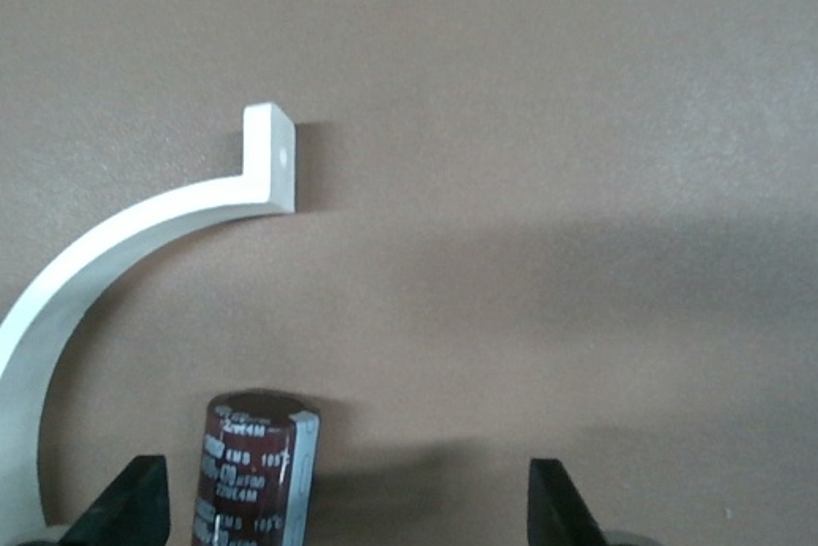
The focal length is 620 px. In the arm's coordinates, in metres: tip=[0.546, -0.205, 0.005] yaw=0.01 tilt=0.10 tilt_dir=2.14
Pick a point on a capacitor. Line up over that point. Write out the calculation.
Capacitor: at (252, 496)
Where the gripper would land: (353, 474)
Gap right in the picture: about -0.021 m
Gap up in the picture: about 0.005 m (measured parallel to the ground, though from here the point appears below the landing spot)
Picture right, in the arm's axes = (cos(yaw), sin(yaw)) = (cos(0.01), sin(0.01)) = (1.000, 0.010)
Picture up, in the arm's axes = (-sin(yaw), cos(yaw)) = (-0.010, 1.000)
Move = gap right * picture right + gap up * picture up = -0.021 * (1.000, 0.010) + 0.005 * (-0.010, 1.000) = (-0.021, 0.005) m
Goal = tip + move = (0.546, -0.205) + (-0.021, 0.005) = (0.525, -0.200) m
Length of the move = sqrt((-0.021)^2 + 0.005^2) = 0.022 m
Lined up to begin with (within 0.02 m)? 0.022 >= 0.02, so no
